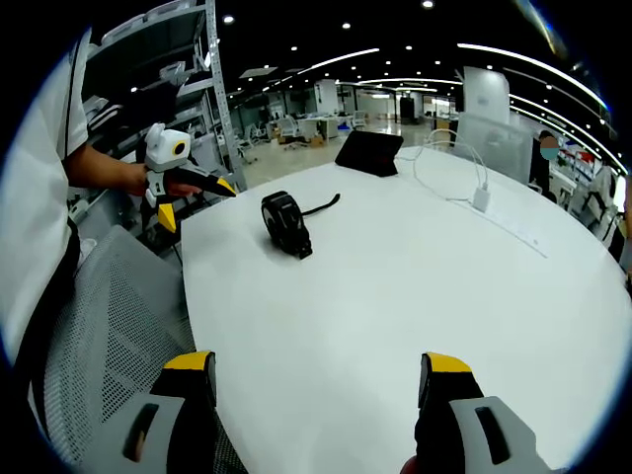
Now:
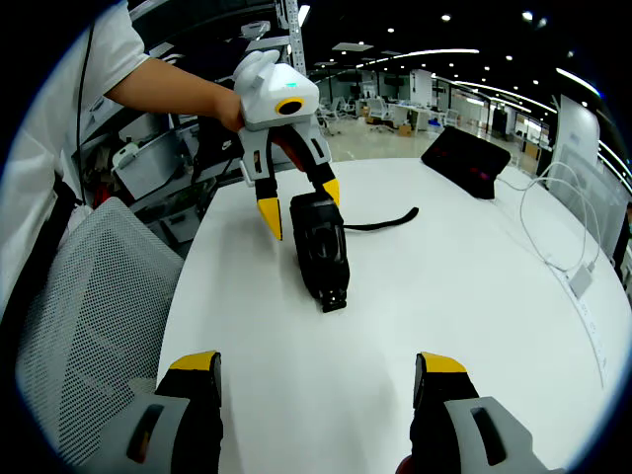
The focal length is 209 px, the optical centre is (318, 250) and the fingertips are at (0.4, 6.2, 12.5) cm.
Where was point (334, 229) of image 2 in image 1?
[294, 207]
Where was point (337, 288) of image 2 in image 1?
[304, 242]
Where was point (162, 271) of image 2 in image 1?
[165, 280]
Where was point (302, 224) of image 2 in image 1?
[275, 208]
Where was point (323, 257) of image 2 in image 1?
[291, 223]
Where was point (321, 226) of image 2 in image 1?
[287, 205]
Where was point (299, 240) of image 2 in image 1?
[275, 218]
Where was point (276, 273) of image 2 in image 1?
[259, 251]
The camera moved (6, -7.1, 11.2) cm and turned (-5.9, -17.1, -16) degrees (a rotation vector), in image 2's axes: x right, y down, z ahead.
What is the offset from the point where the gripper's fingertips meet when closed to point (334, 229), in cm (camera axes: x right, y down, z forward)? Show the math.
In image 1: (294, 207)
Lens distortion: small
With the camera's turn undone = (294, 207) rotated by (5.9, 17.1, 16) degrees = (373, 187)
Disparity in y = 187 − 229 = -42 px
Pixels from centre = 187 − 250 = -63 px
Depth = (focal length × move down − pixels from centre × move ahead) ÷ disparity = (209 × (-7.1) − (-63) × 11.2) ÷ (-42) = (-1483.9 − (-705.6)) ÷ (-42) = -778.3 ÷ (-42) = 18.5 cm
Right of the camera = (x − centre x) × depth ÷ focal length = (334 − 318) × 18.5 ÷ 209 = 1.4 cm
Down from the camera = (y − centre y) × depth ÷ focal length = (229 − 250) × 18.5 ÷ 209 = -1.9 cm
From the fingertips = (right, down, depth) − fingertips = (1.4, -1.9, 18.5) − (0.4, 6.2, 12.5) = (1.0, -8.1, 6.0) cm
Between the fingers? no
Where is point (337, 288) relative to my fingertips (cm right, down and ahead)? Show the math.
In image 1: (304, 242)
Lens distortion: small
With the camera's turn undone = (304, 242) rotated by (5.9, 17.1, 16) degrees = (373, 225)
Disparity in y = 225 − 288 = -63 px
Pixels from centre = 225 − 250 = -25 px
Depth = (focal length × move down − pixels from centre × move ahead) ÷ disparity = (209 × (-7.1) − (-25) × 11.2) ÷ (-63) = (-1483.9 − (-280)) ÷ (-63) = -1203.9 ÷ (-63) = 19.1 cm
Right of the camera = (x − centre x) × depth ÷ focal length = (337 − 318) × 19.1 ÷ 209 = 1.7 cm
Down from the camera = (y − centre y) × depth ÷ focal length = (288 − 250) × 19.1 ÷ 209 = 3.5 cm
From the fingertips = (right, down, depth) − fingertips = (1.7, 3.5, 19.1) − (0.4, 6.2, 12.5) = (1.3, -2.7, 6.6) cm
Between the fingers? no
